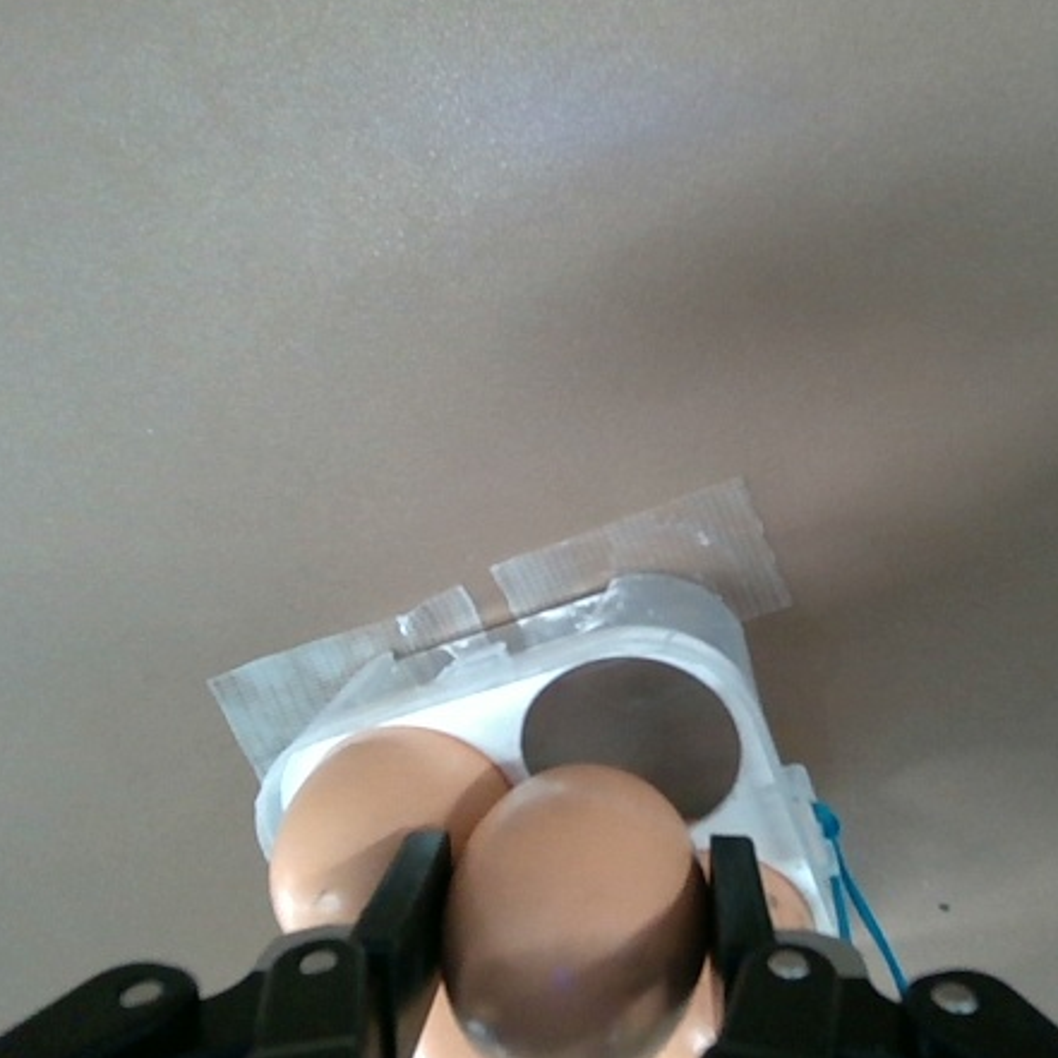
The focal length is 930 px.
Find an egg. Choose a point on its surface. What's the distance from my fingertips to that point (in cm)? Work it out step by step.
Where the fingertips would meet: at (582, 886), depth ≈ 16.4 cm
Egg: at (576, 903), depth ≈ 13.5 cm
Ahead = object depth - fingertip depth = 13.5 - 16.4 = -2.9 cm
Right of the fingertips ≈ 0.1 cm
Down from the fingertips ≈ -0.8 cm
Total distance = sqrt(ahead^2 + right^2 + down^2) = sqrt((-2.9)^2 + 0.1^2 + (-0.8)^2) = 3.0 cm
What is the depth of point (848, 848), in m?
0.22
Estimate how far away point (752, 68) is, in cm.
16.4
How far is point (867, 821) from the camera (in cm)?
21.6
